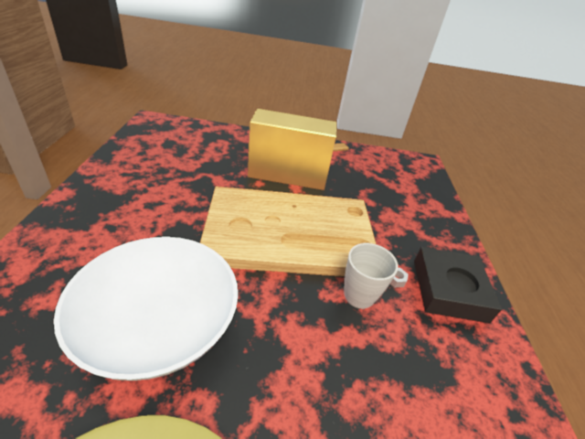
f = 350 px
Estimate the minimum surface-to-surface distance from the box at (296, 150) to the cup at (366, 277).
17 centimetres
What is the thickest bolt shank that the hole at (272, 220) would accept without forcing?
2 centimetres
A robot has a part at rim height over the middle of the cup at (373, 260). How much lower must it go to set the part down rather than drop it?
5 centimetres
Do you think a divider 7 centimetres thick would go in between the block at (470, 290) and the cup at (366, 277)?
No
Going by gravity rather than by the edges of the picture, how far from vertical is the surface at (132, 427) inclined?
59 deg
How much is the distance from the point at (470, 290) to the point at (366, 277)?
13 centimetres
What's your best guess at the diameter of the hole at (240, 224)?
3 centimetres
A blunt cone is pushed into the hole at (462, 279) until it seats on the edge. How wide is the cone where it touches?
3 centimetres
